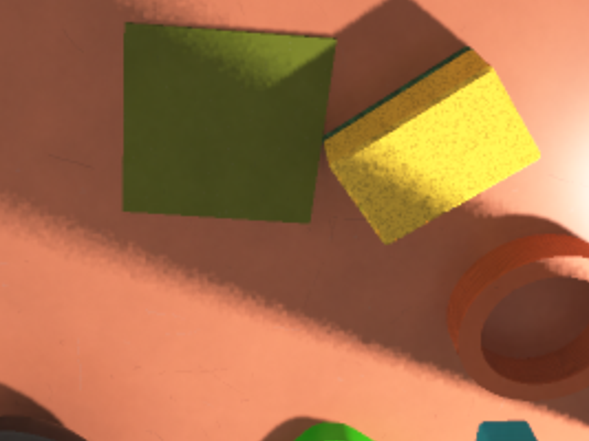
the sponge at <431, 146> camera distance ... 0.353 m
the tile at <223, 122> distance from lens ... 0.374 m
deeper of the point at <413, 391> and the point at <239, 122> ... the point at <413, 391>
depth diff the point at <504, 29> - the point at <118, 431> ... -0.109 m
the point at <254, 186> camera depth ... 0.393 m
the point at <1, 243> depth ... 0.401 m
